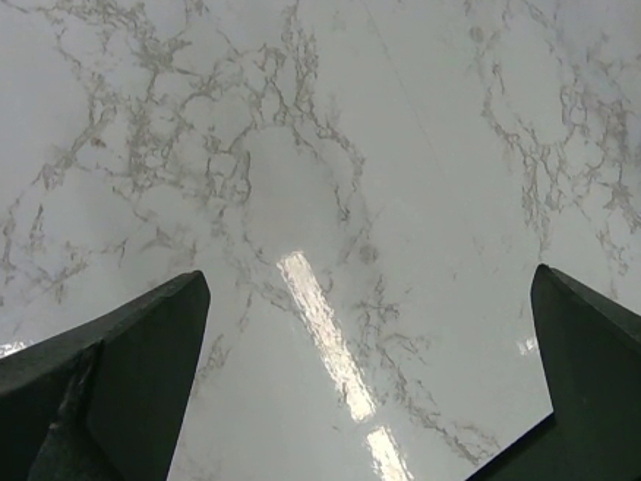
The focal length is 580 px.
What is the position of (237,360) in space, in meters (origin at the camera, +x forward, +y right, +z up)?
(0.349, -0.048, -0.071)

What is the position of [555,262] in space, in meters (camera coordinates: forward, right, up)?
(0.429, 0.181, -0.017)

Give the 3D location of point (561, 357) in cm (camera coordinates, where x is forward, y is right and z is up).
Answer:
(12.2, 5.2, -2.6)

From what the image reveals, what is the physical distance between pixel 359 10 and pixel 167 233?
202mm

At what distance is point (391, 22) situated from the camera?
40.2cm

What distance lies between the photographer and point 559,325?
0.122m

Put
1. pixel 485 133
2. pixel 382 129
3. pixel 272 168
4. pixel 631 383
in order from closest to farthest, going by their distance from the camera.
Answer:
1. pixel 631 383
2. pixel 272 168
3. pixel 382 129
4. pixel 485 133

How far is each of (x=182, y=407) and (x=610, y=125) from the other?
0.448 metres

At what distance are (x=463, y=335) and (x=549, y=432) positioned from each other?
100mm

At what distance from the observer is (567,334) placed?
11.8cm

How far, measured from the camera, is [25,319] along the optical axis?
1.042ft

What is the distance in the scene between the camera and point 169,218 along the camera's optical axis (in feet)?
1.129

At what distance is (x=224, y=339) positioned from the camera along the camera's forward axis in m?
0.348

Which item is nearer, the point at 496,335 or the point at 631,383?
the point at 631,383

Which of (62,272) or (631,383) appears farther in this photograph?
(62,272)

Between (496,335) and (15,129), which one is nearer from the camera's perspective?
(15,129)

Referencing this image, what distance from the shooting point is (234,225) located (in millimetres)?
355

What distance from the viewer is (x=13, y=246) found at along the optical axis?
31.9cm

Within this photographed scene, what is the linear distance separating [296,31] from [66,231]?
0.189 metres

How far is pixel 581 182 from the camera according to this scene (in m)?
0.444

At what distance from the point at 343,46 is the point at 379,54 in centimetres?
2.8

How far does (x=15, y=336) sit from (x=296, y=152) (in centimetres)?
18.8

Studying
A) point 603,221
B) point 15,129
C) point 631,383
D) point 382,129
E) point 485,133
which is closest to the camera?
point 631,383
